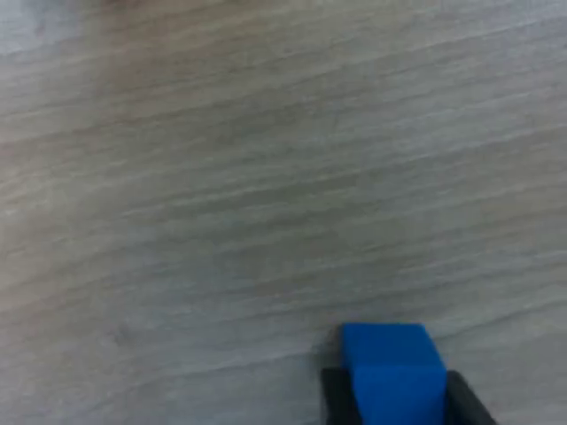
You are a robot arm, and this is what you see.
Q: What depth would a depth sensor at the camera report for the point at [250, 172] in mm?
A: 159mm
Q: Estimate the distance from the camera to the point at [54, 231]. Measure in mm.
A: 163mm
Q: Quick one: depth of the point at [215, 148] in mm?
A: 157mm
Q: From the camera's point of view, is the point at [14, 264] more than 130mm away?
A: yes
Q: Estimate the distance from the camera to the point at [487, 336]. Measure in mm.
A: 171mm
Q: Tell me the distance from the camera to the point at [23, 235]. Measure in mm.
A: 164mm
